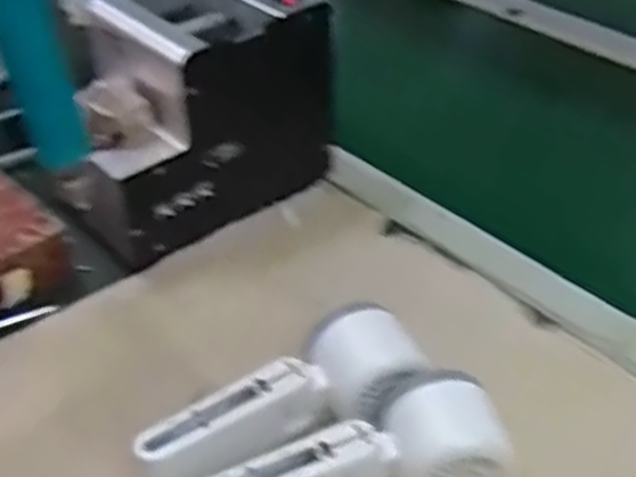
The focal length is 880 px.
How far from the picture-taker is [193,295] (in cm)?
59.3

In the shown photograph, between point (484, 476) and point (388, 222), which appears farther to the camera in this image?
point (388, 222)

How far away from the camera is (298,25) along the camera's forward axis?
59.4 centimetres

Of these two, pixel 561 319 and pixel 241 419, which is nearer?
pixel 241 419

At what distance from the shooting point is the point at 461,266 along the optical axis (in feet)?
1.99

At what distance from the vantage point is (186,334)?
57.0 cm

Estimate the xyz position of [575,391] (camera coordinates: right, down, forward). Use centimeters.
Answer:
(14.7, 8.8, 52.0)

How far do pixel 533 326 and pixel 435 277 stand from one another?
0.234 feet

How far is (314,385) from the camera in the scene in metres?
0.48

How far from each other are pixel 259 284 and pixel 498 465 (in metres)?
0.23

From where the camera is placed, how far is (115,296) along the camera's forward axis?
23.07 inches

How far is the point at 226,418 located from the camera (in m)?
0.46

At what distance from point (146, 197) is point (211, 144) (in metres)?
0.06

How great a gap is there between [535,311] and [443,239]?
0.287ft

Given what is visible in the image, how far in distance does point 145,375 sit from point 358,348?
140 millimetres

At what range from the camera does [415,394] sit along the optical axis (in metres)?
0.45

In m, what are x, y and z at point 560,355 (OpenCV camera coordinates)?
(0.145, 0.071, 0.545)

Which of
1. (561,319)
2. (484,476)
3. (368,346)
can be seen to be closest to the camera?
(484,476)

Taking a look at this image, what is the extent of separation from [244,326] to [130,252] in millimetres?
97

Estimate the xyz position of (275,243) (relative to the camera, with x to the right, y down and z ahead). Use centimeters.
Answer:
(-3.0, 0.3, 62.4)

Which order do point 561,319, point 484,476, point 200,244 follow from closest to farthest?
point 484,476, point 561,319, point 200,244

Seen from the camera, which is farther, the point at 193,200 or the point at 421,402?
the point at 193,200

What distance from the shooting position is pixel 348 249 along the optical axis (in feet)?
2.02
